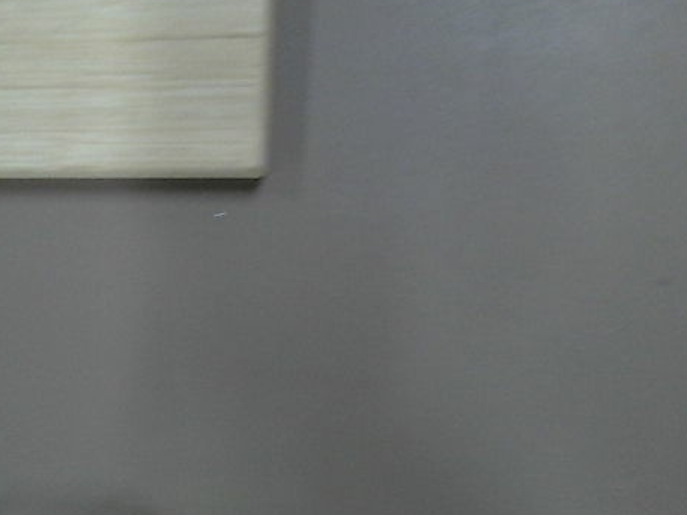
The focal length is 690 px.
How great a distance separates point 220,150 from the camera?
1.088ft

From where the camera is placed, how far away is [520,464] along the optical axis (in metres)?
0.330

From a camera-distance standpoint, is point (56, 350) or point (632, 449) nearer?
point (632, 449)

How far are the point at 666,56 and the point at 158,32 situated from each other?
0.237 meters

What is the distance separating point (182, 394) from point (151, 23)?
7.22 inches

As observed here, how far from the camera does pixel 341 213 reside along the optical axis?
342 mm

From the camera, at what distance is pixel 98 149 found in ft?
1.106

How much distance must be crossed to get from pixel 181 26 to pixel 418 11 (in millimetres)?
114

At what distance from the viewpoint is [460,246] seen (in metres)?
0.337

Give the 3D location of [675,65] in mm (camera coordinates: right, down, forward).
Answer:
(151, -87, 332)

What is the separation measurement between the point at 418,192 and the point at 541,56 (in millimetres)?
85

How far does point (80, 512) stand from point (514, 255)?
10.02 inches

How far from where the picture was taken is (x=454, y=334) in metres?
0.335

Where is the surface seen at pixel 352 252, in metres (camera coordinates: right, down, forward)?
(0.004, -0.002, 0.341)

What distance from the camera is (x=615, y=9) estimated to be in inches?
13.20

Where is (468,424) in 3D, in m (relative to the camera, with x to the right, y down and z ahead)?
(0.059, 0.080, 0.333)

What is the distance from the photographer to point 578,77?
0.335 meters

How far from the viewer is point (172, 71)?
13.19 inches

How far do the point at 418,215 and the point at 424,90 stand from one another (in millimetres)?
60
